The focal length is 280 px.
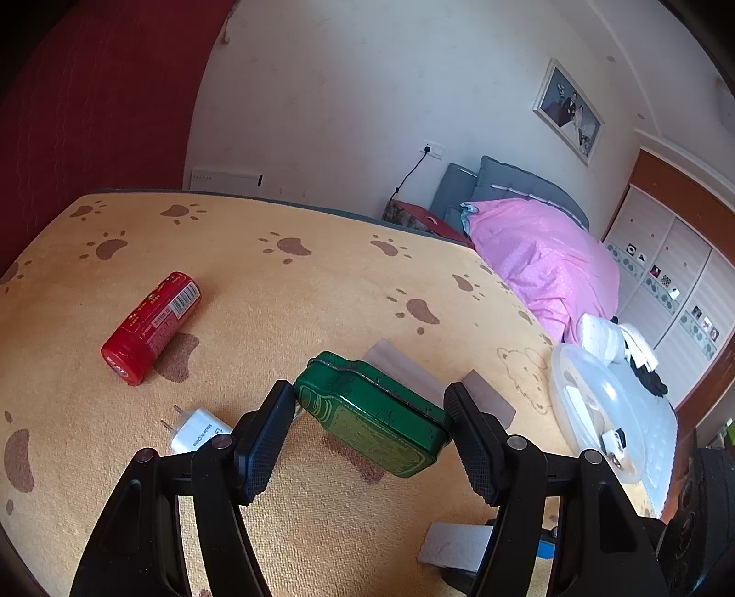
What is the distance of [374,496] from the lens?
0.143 m

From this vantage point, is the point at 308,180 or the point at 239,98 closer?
the point at 239,98

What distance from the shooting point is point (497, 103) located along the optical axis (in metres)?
1.397

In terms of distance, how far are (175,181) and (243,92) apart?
1.853ft

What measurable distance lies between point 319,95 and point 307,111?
0.111 m

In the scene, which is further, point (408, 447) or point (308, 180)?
point (308, 180)

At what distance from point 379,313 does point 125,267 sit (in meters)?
0.264

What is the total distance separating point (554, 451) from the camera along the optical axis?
0.213m

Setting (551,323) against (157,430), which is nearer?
(157,430)

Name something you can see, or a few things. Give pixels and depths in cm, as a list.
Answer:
- white plug adapter (195,432): 11.4 cm
- orange paw-print cloth (285,299): 24.8 cm
- green tin (375,413): 10.1 cm
- red cylindrical can (149,329): 14.0 cm
- pink cover (547,262): 110.7 cm

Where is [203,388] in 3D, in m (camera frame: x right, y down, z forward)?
(-0.106, 0.049, 0.155)

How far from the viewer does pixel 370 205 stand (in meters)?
1.680

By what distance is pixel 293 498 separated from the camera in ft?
0.417

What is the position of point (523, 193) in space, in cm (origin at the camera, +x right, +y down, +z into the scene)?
(110.5, -84.2, 166.8)

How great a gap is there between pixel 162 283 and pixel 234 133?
4.703ft

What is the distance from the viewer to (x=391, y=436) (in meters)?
0.099

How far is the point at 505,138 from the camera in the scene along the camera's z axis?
62.66 inches

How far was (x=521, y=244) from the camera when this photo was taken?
4.066ft
